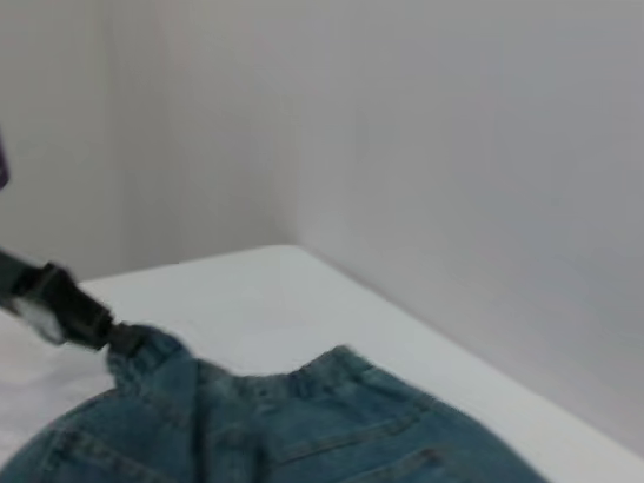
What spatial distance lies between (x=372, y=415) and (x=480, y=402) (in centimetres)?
10.2

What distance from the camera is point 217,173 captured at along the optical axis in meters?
0.970

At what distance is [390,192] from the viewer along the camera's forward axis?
664mm

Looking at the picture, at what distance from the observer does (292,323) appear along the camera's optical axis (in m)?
0.681

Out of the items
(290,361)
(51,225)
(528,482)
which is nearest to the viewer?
(528,482)

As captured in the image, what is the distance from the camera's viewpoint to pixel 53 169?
44.80 inches

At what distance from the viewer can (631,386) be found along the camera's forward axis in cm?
47.6

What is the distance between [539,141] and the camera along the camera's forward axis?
19.64 inches

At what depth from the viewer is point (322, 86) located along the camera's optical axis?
722 mm

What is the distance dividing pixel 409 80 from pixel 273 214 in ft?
1.017

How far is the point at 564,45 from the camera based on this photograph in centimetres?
46.5

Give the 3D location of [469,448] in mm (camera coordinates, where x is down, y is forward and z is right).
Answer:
(133, 462, 95)

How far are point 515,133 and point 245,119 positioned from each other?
42.8 centimetres

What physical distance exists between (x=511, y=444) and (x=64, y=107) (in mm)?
890

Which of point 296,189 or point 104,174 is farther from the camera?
point 104,174

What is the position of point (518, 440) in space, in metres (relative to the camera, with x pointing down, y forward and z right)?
(0.138, 0.500, 0.137)

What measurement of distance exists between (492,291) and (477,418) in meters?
0.105

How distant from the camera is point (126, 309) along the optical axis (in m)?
0.727

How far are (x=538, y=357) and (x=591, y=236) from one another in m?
0.115

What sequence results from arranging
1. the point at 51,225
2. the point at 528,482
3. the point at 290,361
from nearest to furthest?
the point at 528,482, the point at 290,361, the point at 51,225

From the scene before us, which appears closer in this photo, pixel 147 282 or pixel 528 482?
pixel 528 482

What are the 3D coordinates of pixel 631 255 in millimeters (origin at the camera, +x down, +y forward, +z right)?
(9, 453, 197)
